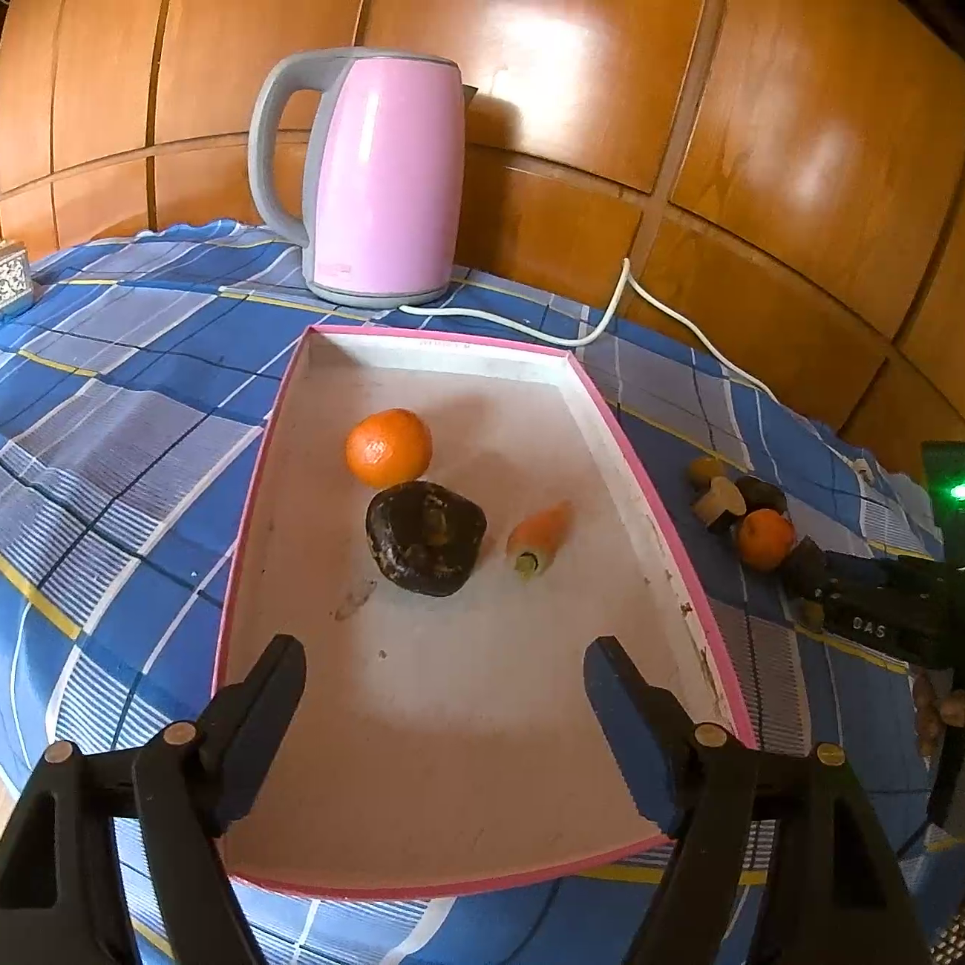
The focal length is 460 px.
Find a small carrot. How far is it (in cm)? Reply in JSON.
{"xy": [540, 534], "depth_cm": 19.3}
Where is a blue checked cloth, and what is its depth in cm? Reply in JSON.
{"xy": [61, 477], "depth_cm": 19.0}
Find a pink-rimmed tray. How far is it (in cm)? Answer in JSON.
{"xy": [445, 759], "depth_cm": 14.2}
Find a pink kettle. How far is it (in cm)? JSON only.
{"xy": [382, 175], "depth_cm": 28.4}
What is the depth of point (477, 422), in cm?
27.1
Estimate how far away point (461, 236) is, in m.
0.47
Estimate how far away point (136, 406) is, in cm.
24.3
